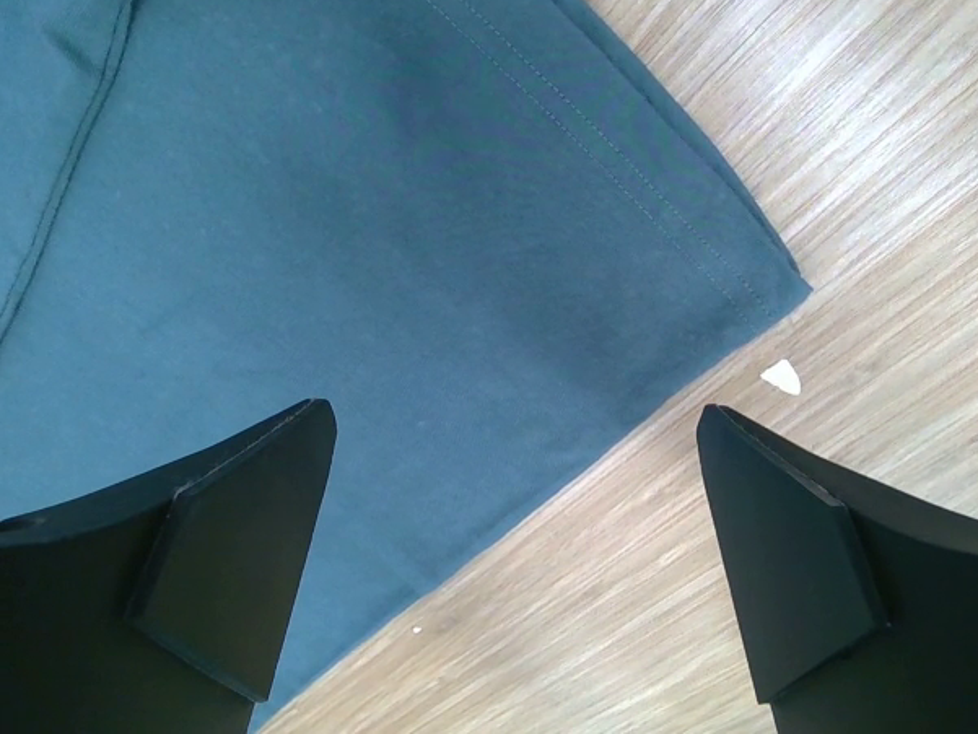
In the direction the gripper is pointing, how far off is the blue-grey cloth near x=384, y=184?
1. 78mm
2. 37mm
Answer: 1.
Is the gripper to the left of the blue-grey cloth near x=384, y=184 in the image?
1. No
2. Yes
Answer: 1.
